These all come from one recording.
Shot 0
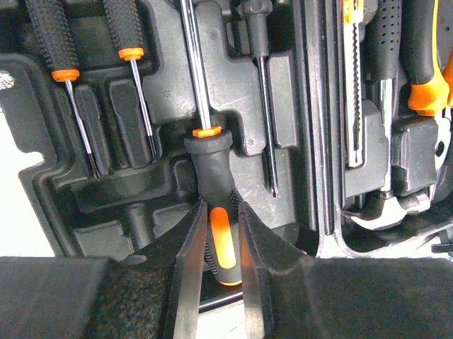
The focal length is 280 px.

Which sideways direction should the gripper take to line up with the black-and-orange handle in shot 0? right
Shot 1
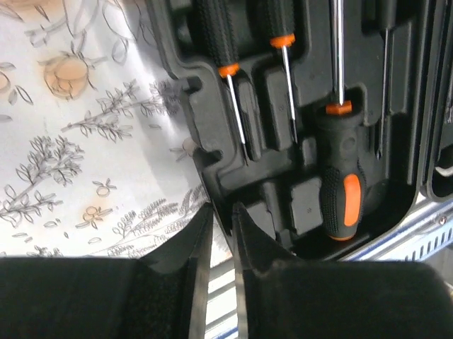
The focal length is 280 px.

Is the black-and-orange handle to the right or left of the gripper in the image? right
